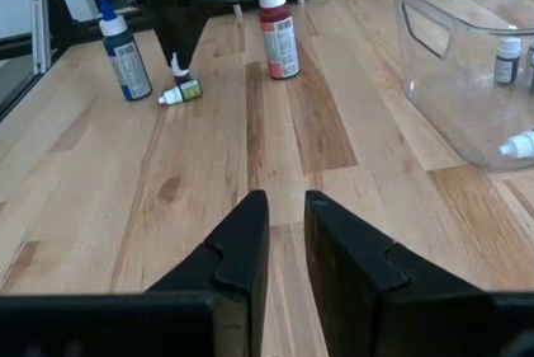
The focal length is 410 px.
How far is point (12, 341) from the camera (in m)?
0.04
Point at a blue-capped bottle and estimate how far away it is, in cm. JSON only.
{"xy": [121, 45], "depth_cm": 45.9}
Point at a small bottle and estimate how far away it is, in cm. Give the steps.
Location: (275, 12)
Edges: (260, 24), (290, 19)
Apparent span = √((290 − 260)² + (24 − 19)²) = 30 px
True span ≈ 3.2 cm
Distance = focal length × true span / apparent span = 410 × 3.2 / 30 = 43.7 cm
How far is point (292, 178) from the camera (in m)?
0.32
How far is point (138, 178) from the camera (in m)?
0.36
